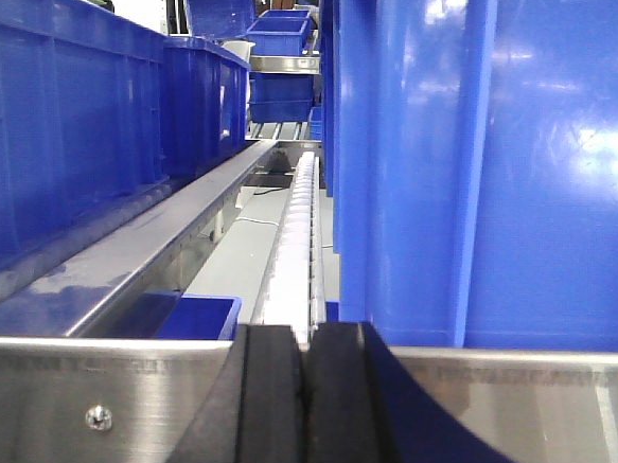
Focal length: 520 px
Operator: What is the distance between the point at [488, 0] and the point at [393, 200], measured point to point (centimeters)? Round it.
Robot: ~7 cm
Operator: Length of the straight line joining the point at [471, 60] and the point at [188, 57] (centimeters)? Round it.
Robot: My estimate is 50 cm.
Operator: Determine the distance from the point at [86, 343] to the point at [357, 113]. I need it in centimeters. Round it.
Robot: My estimate is 13 cm.
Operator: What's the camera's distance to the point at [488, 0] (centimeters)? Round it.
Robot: Maybe 16 cm.
